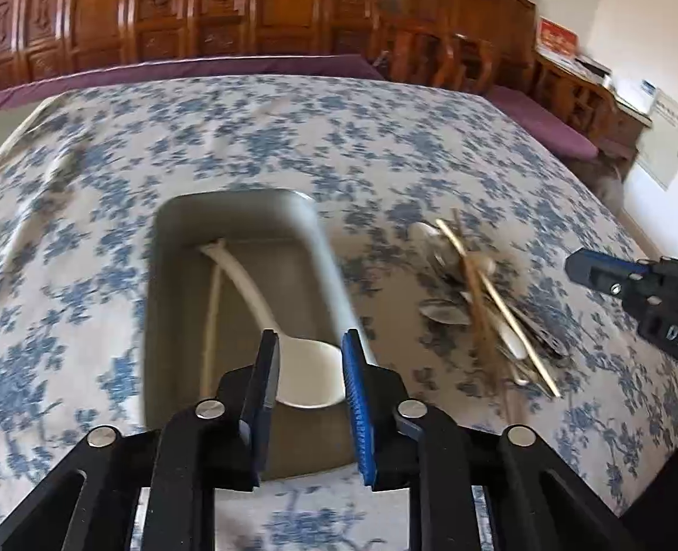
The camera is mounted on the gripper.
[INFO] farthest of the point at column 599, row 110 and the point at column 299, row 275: point at column 599, row 110
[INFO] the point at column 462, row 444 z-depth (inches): 2.8
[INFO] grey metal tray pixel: column 173, row 275
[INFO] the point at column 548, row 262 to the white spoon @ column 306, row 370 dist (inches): 12.1
